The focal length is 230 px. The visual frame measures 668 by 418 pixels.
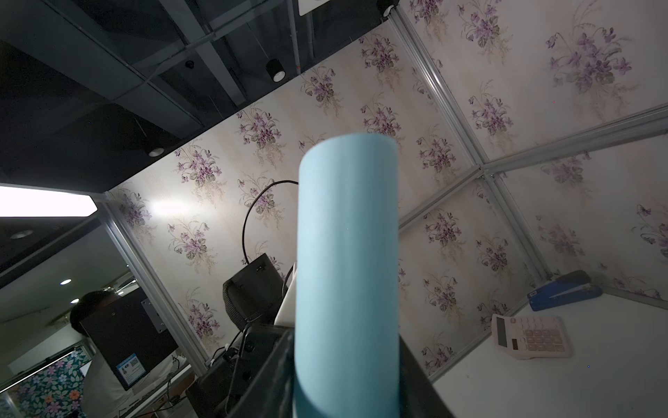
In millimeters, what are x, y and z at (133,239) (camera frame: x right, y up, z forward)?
(-582, -85, 670)

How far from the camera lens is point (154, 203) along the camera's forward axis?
68.8 centimetres

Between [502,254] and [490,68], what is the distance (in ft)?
1.785

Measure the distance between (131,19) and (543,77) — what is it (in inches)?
116.91

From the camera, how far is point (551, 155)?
56.0cm

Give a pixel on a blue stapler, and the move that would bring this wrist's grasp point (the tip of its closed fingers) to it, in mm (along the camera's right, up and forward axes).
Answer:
[564,289], offset (615, -156, 536)

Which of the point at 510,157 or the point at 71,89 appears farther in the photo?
the point at 71,89

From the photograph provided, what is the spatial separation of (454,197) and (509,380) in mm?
475

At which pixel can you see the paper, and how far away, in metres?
(347,253), 0.069 metres

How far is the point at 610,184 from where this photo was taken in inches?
20.14

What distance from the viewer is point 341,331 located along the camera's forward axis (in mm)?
67

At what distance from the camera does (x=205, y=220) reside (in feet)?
2.305

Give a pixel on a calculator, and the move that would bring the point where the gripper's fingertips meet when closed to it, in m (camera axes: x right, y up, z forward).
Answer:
[531, 334], offset (0.492, -0.249, 0.497)

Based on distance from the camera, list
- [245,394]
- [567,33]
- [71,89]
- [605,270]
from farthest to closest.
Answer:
1. [71,89]
2. [605,270]
3. [567,33]
4. [245,394]

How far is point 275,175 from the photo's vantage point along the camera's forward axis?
729 millimetres

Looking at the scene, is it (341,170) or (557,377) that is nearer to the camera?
(341,170)

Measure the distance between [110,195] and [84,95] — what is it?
2.338 m

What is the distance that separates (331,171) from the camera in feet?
0.238

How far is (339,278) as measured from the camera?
6.9 centimetres

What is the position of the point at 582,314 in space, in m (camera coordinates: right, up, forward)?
(0.613, -0.248, 0.583)
